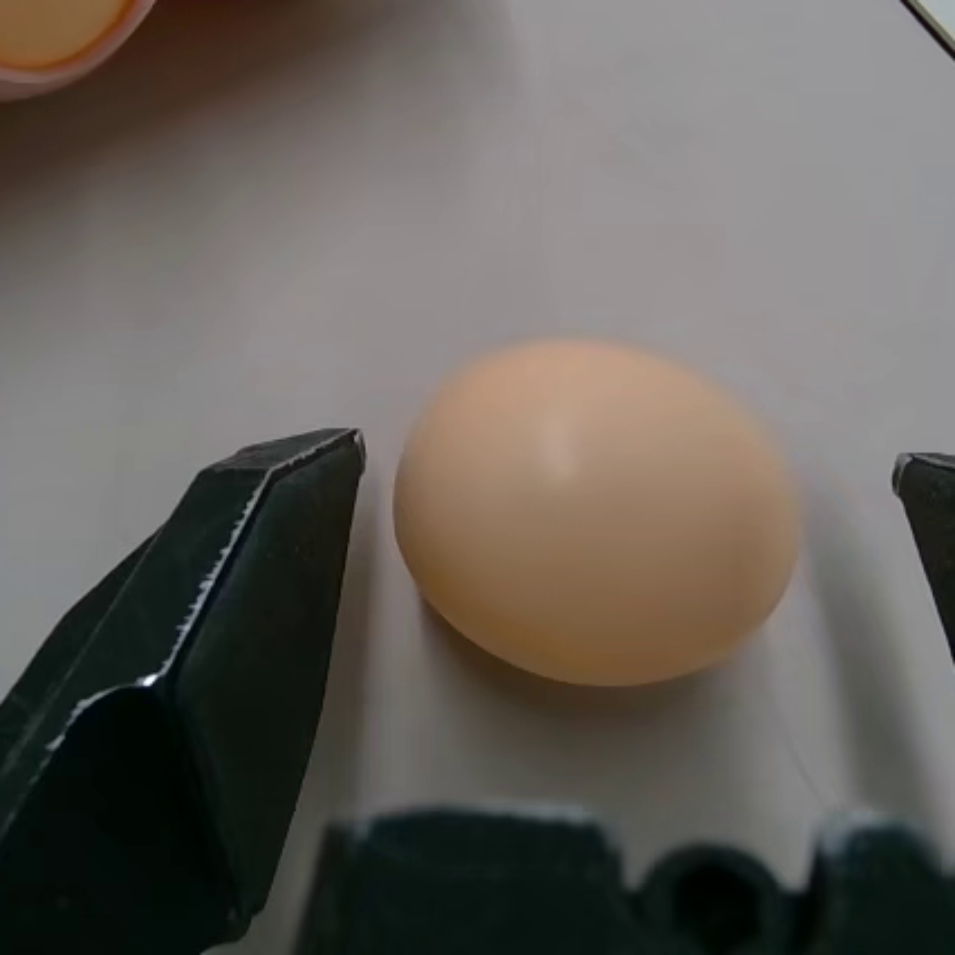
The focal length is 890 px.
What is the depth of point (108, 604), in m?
0.062
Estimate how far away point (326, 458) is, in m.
0.088
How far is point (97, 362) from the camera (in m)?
0.107
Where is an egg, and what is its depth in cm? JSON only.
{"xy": [595, 507], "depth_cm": 8.6}
